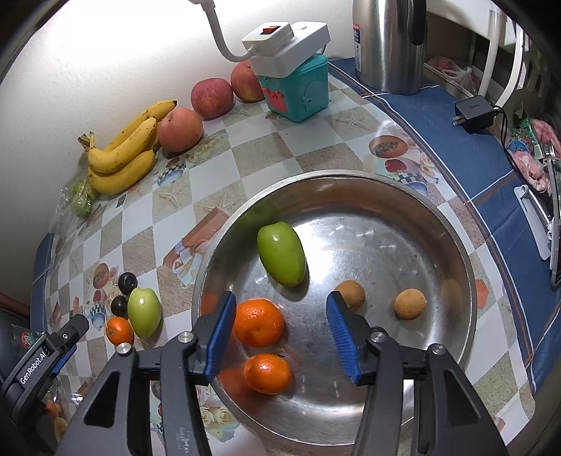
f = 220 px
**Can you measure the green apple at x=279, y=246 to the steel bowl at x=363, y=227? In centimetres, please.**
8.2 cm.

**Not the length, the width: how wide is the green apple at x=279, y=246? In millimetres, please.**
34 mm.

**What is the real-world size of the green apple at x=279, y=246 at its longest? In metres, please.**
0.051 m.

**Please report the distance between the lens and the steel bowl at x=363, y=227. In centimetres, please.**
18.7 cm.

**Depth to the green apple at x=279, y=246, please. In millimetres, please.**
164 mm.

